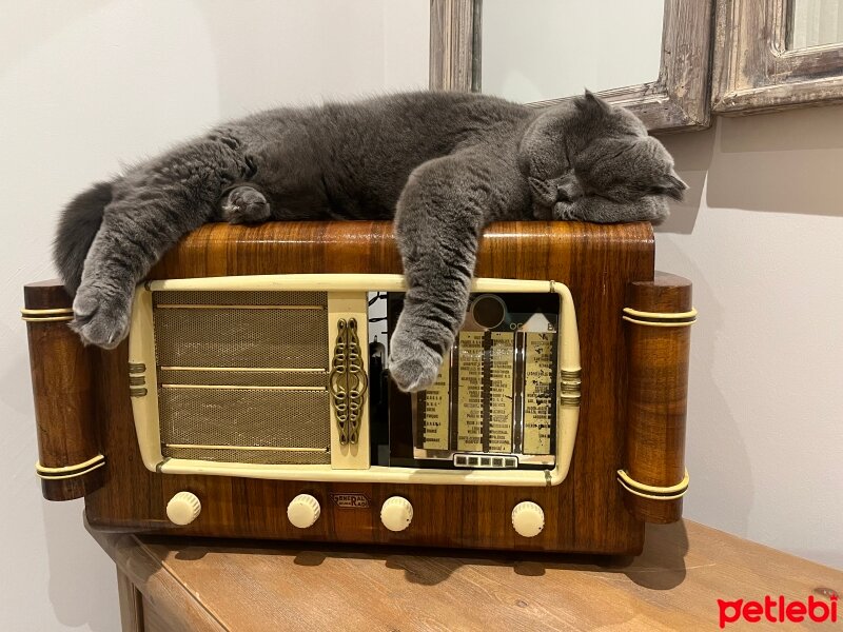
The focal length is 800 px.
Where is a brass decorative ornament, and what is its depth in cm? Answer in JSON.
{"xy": [348, 381], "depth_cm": 63.9}
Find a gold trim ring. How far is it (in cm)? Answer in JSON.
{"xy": [652, 488], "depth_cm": 59.8}
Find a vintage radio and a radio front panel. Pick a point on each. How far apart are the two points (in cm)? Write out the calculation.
Vintage radio: at (329, 407), depth ≈ 64.8 cm
Radio front panel: at (319, 382), depth ≈ 64.6 cm
Offset across the image ≈ 2.1 cm
Depth offset = 64.8 - 64.6 = 0.2 cm
Distance = √(offset across the image² + depth offset²) = √(2.1² + 0.2²) = 2.1 cm
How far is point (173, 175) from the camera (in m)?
0.69
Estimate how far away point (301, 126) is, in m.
0.77
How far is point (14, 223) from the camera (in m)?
0.85
